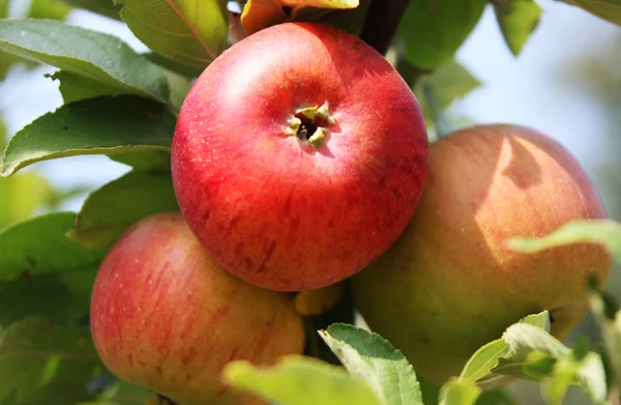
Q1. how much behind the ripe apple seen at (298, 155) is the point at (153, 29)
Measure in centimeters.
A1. about 5.0 centimetres

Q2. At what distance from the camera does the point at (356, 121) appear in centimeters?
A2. about 33.8 centimetres

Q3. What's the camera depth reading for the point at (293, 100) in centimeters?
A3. about 33.9 centimetres

